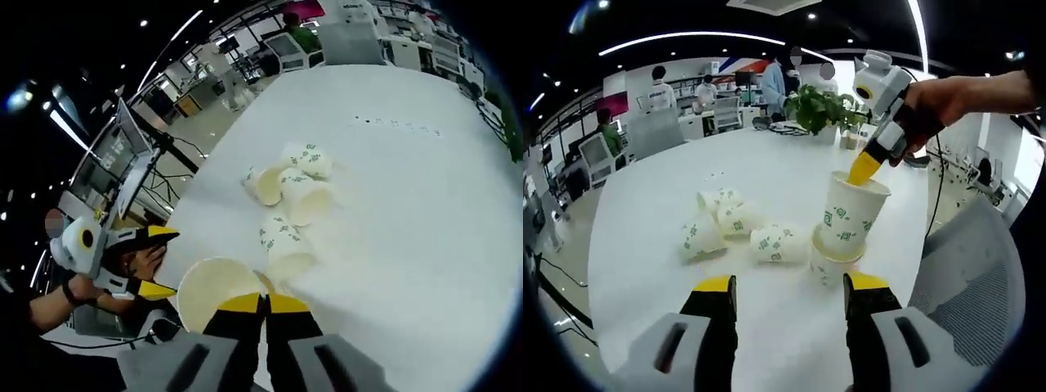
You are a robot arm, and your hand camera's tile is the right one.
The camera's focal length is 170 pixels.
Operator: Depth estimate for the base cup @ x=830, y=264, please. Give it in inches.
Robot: roughly 7.5 in
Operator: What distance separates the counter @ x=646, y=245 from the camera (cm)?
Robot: roughly 26.6 cm
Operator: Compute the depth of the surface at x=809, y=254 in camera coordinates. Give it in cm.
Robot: roughly 28.3 cm
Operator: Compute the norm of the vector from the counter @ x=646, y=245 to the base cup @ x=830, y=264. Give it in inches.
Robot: roughly 14.4 in
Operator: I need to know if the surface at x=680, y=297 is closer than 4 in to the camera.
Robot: nope
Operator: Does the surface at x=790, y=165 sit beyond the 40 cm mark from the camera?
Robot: yep
